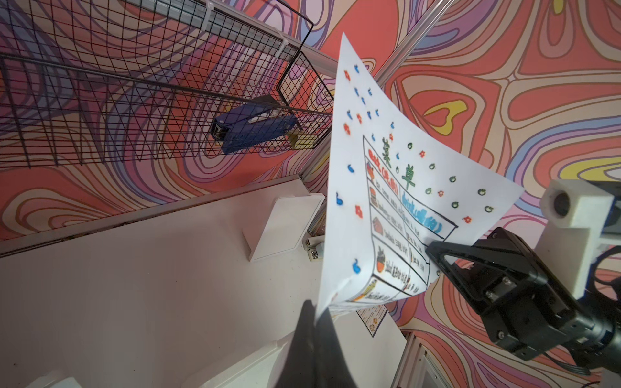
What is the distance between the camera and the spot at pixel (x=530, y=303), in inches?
I'd say 8.0 inches.
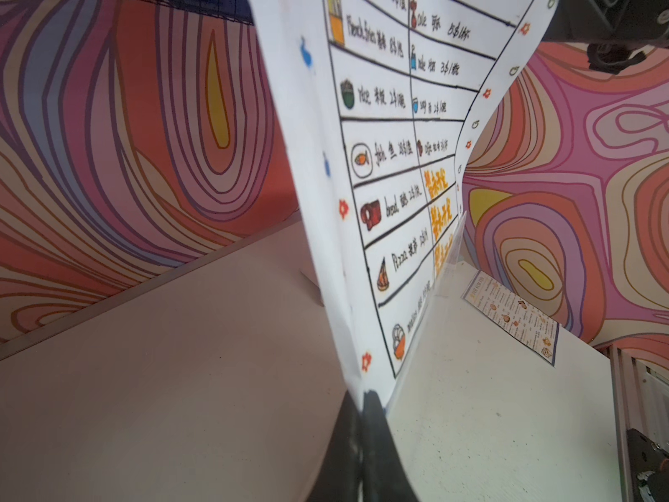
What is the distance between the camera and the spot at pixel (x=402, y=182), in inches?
I'd say 5.1 inches.
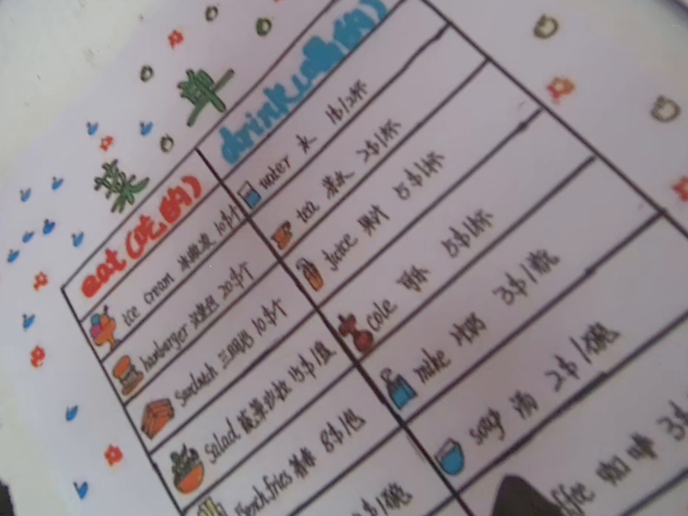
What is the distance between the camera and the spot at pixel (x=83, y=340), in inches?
I'd say 6.6 inches.
